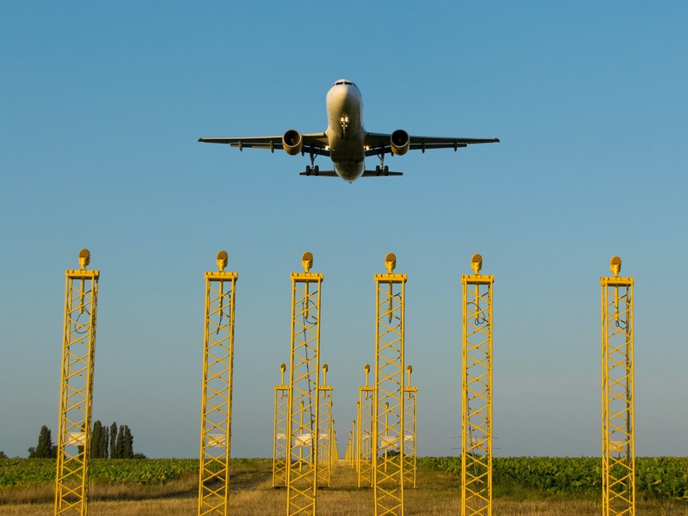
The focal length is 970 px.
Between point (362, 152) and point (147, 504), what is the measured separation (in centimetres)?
2009

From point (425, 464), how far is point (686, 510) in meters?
43.7

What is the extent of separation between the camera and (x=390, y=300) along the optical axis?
24781mm

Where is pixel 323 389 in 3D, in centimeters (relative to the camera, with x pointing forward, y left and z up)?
(4209, 87, -570)

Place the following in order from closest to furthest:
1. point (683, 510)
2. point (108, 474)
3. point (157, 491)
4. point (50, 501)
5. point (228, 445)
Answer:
point (228, 445) < point (683, 510) < point (50, 501) < point (157, 491) < point (108, 474)

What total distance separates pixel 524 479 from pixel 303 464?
26341mm

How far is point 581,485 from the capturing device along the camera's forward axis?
41746mm

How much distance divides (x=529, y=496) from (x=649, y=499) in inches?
188

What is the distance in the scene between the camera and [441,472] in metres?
65.5

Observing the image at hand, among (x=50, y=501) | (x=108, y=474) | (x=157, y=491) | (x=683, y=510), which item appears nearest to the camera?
(x=683, y=510)

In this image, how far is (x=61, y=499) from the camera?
2347cm

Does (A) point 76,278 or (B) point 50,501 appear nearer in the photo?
(A) point 76,278

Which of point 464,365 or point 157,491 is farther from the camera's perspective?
point 157,491

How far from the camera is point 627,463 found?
25.3 metres

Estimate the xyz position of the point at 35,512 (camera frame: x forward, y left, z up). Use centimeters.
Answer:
(3190, 1015, -838)

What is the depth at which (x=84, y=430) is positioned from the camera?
77.4 feet

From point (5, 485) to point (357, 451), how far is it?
1683cm

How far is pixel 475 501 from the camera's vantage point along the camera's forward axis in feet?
122

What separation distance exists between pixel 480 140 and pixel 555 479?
18.7 m

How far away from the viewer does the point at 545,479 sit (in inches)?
1742

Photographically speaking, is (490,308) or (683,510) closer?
(490,308)

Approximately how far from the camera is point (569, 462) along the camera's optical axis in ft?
202

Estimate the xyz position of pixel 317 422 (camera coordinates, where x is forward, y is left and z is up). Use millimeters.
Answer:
(23297, 647, -3947)
